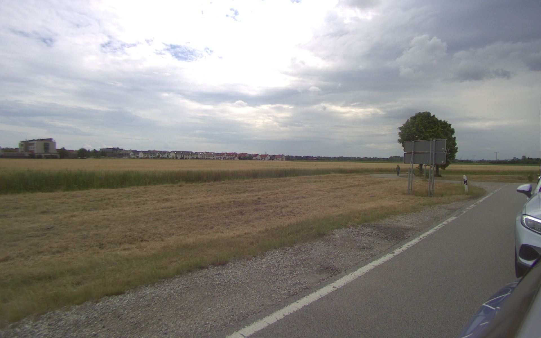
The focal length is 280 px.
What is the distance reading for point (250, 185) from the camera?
59.3 feet

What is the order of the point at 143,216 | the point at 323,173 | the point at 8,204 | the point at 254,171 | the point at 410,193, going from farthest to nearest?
the point at 323,173
the point at 254,171
the point at 410,193
the point at 8,204
the point at 143,216

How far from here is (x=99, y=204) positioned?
1007 centimetres

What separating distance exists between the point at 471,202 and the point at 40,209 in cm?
1526

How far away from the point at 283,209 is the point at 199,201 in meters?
3.66

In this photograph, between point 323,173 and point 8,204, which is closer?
point 8,204

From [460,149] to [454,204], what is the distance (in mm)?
35618

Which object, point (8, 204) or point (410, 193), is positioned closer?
point (8, 204)

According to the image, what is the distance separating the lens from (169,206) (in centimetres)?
992

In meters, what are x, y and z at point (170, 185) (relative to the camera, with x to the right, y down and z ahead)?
(-5.75, 1.15, 16.73)

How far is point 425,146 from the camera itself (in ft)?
49.7

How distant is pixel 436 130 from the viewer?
35.8 meters

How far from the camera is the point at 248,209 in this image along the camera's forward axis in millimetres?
8980

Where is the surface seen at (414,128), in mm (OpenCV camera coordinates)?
(18741, -4549, 35392)

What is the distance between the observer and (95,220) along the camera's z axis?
7347mm

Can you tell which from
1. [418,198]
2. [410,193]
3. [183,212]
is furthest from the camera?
[410,193]

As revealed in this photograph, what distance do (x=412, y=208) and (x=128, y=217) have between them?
8.83 metres

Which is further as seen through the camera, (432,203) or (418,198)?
(418,198)

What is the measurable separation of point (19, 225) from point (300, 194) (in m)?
10.6

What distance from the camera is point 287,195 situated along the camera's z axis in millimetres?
13472

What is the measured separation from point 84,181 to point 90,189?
63.3 inches

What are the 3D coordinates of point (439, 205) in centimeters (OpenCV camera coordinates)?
(632, 139, 1023)

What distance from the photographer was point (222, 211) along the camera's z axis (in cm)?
866
